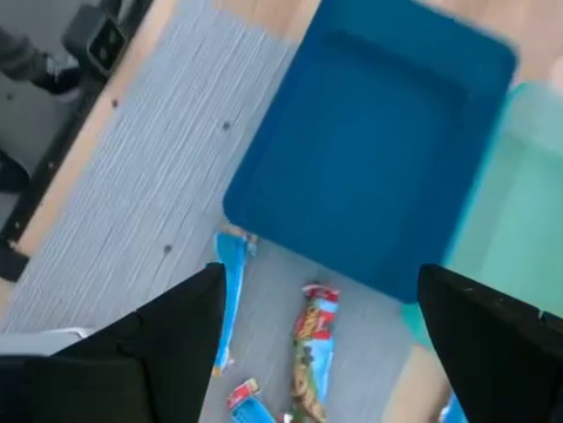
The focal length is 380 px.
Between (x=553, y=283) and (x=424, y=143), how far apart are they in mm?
189

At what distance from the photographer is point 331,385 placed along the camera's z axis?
344mm

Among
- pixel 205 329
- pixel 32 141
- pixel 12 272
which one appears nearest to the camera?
pixel 205 329

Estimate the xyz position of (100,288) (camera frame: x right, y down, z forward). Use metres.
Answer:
(-0.165, 0.070, 0.346)

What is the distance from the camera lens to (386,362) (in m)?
0.350

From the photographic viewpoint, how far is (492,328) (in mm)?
74

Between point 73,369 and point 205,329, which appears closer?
point 73,369

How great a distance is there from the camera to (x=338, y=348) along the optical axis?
0.349 m

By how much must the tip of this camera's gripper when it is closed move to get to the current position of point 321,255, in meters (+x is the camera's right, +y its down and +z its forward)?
(0.026, 0.023, 0.253)

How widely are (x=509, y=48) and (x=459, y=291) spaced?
1.130 ft

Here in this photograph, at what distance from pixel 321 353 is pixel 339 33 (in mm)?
319

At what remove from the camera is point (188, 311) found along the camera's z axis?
75mm

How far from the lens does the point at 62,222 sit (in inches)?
13.91

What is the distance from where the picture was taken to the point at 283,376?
1.125ft

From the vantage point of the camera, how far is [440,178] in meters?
0.369

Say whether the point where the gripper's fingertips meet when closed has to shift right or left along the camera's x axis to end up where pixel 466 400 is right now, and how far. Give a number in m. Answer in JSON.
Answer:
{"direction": "right", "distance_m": 0.030}

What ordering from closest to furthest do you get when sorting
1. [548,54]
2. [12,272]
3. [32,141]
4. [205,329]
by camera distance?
[205,329], [12,272], [548,54], [32,141]

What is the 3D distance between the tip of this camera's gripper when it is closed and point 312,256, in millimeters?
248

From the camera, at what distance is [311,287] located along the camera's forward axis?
348 mm

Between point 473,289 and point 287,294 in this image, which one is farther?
point 287,294

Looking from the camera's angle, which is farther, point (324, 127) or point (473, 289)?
point (324, 127)

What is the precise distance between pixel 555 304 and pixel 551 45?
0.279 meters

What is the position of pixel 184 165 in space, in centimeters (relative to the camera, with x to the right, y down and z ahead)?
(-9.3, -4.5, 36.8)

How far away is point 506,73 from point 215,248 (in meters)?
0.312

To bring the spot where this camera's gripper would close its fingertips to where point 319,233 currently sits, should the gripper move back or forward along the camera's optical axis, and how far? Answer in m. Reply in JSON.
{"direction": "forward", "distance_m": 0.256}

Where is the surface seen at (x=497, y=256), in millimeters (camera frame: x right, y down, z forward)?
(215, 45, 372)

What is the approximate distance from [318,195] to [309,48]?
0.478 feet
